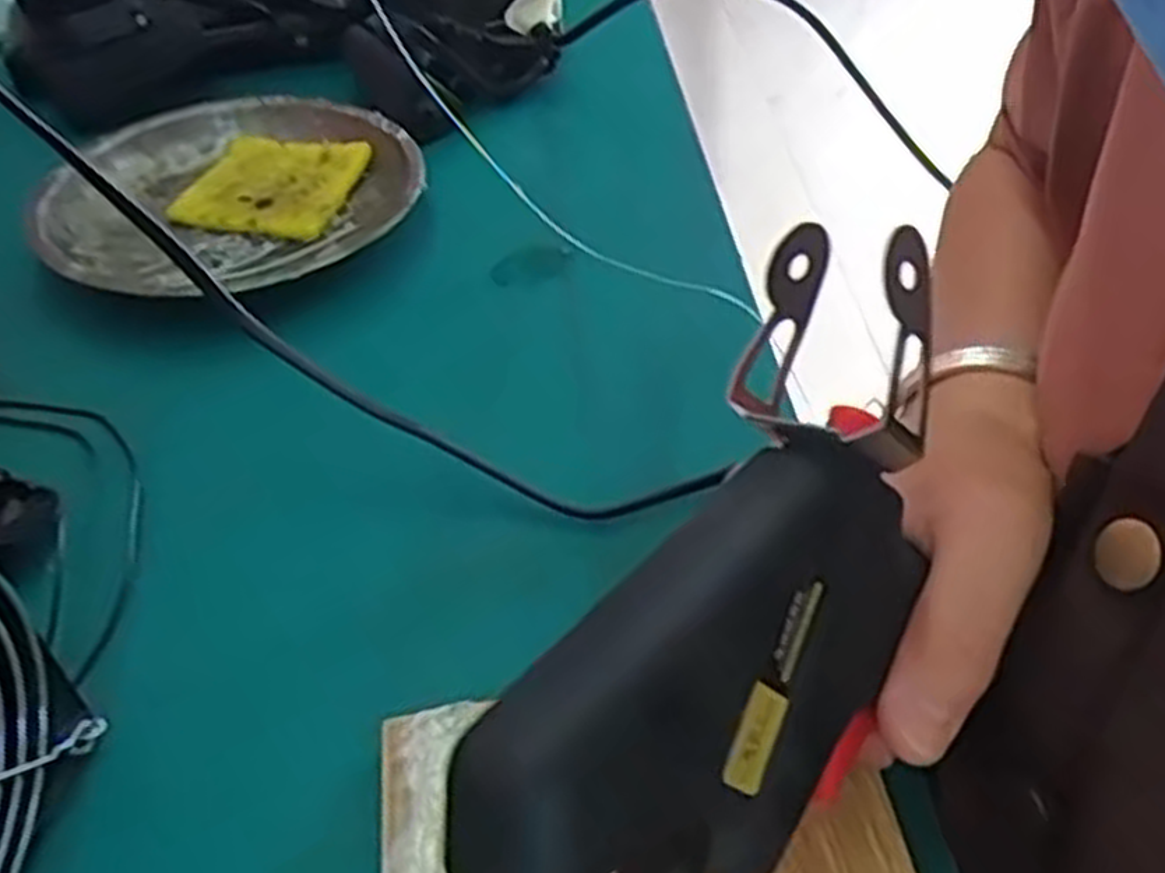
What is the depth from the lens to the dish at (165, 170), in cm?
45.9
